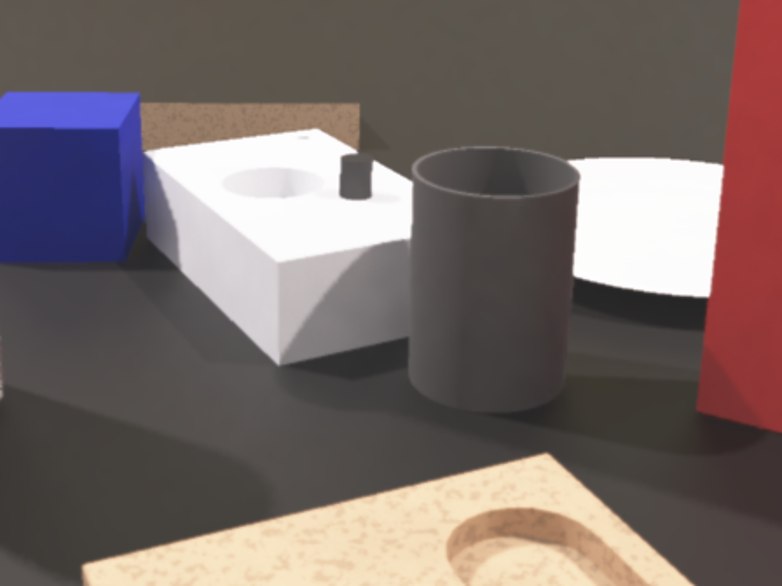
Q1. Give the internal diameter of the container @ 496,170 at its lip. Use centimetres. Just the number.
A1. 4.8

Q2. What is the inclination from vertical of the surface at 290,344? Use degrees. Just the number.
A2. 0

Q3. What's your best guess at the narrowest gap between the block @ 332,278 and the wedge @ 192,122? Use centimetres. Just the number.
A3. 8.9

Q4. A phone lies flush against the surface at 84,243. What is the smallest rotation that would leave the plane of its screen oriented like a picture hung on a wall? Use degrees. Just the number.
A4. 0

